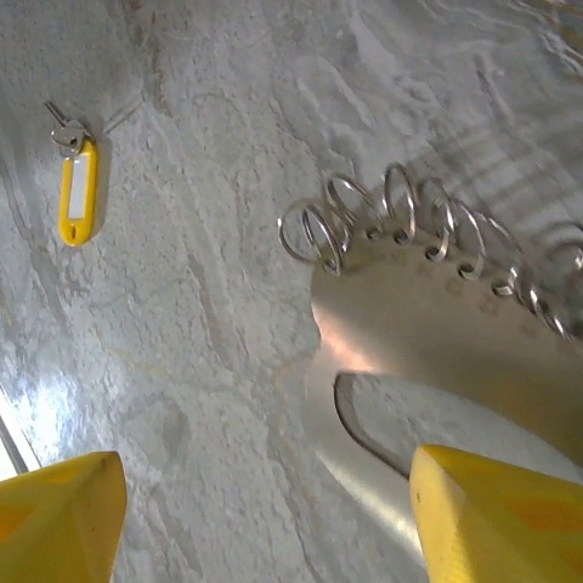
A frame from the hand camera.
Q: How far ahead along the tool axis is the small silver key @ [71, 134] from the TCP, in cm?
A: roughly 15.9 centimetres
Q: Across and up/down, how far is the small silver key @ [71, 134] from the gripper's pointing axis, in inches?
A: left 3.5 inches; up 1.8 inches
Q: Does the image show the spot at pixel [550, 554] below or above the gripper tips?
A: below
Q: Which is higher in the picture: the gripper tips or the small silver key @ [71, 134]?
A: the small silver key @ [71, 134]
